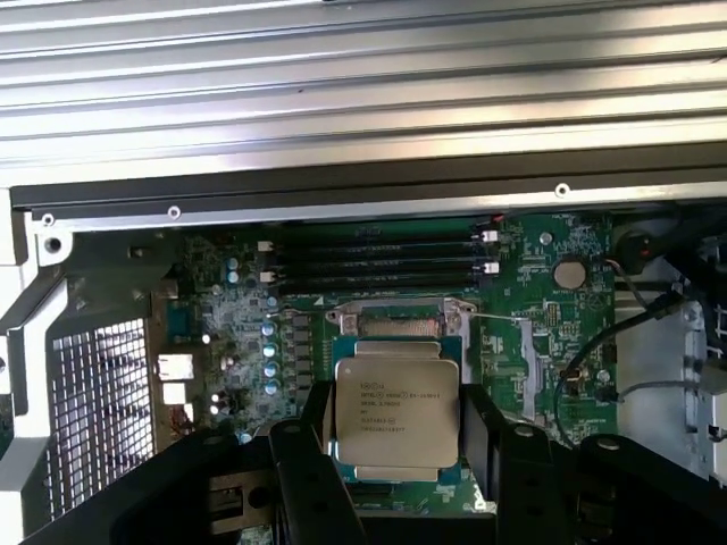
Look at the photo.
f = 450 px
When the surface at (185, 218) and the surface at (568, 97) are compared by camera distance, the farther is the surface at (568, 97).
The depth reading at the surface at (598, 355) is 11.8 in.
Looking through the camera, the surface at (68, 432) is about 7.9 in away.
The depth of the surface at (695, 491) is 3.1 in.
